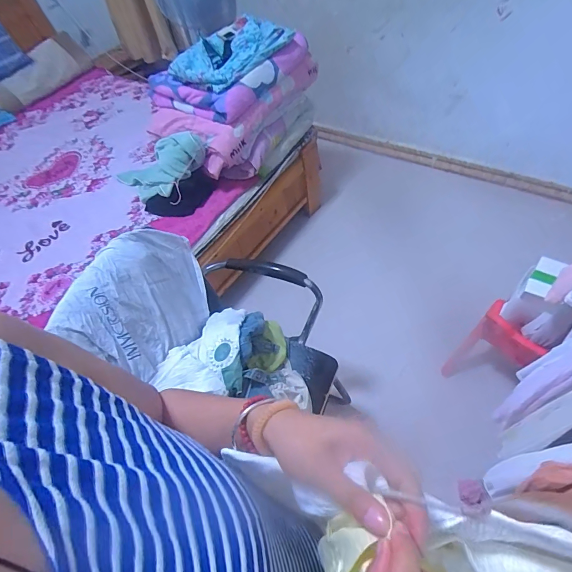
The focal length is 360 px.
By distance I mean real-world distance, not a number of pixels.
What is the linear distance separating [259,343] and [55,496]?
955 mm

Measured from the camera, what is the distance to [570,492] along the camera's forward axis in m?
0.556

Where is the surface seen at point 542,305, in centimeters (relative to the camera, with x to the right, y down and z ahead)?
(72.8, 5.4, 103.2)

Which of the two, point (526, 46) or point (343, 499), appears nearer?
point (343, 499)

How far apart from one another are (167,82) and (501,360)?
1.841 metres

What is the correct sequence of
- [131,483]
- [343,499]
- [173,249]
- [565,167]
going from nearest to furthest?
[131,483]
[343,499]
[173,249]
[565,167]

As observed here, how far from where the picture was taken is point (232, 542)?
241mm

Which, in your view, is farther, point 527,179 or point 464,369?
point 527,179

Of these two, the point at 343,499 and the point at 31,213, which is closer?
the point at 343,499

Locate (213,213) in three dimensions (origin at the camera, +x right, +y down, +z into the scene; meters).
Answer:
(-0.313, -0.316, 1.573)

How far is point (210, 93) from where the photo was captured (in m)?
1.480

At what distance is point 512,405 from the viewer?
0.936m

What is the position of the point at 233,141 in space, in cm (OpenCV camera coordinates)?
(-21.5, -59.4, 149.4)

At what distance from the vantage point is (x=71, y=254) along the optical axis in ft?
5.448

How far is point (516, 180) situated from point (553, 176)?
0.561 feet

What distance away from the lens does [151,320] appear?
0.948 m

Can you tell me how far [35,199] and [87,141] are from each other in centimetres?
63.0

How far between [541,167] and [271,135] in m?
1.502

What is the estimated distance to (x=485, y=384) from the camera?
4.989 ft

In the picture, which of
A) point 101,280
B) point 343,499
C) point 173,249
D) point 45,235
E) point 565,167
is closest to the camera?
point 343,499

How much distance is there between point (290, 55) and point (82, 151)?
138.1 cm

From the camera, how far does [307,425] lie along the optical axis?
0.970 ft

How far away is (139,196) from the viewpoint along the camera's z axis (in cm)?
169.8
